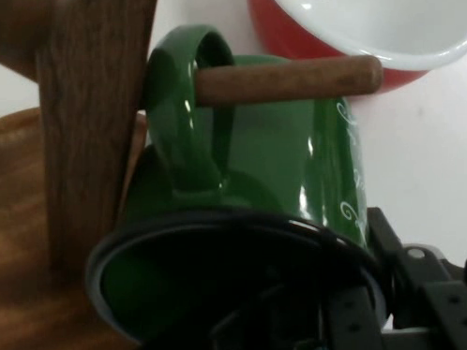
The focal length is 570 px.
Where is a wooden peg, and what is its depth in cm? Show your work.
Pixel: (286, 80)
Opposite edges: (195, 87), (383, 74)
Size in pixels = √((383 − 195)² + (87 − 74)²) = 188 px
Real size ≈ 4.9 cm
Depth = focal length × real size / size in pixels = 570 × 4.9 / 188 = 14.9 cm
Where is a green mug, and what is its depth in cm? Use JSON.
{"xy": [271, 166], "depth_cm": 15.2}
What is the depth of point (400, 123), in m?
0.364
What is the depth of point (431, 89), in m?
0.387
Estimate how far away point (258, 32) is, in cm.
33.2
